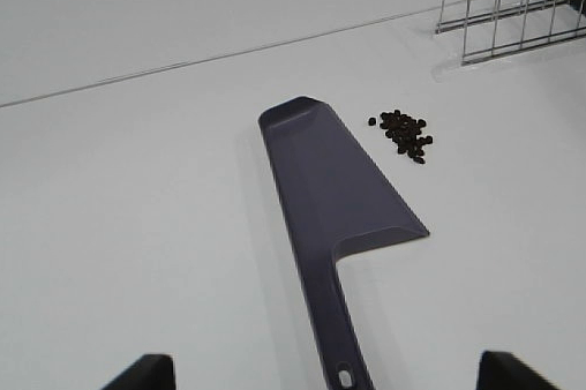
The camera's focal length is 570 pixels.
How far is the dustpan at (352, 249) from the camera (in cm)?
48.9
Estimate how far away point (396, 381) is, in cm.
40.1
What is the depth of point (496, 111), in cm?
59.0
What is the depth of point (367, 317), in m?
0.437
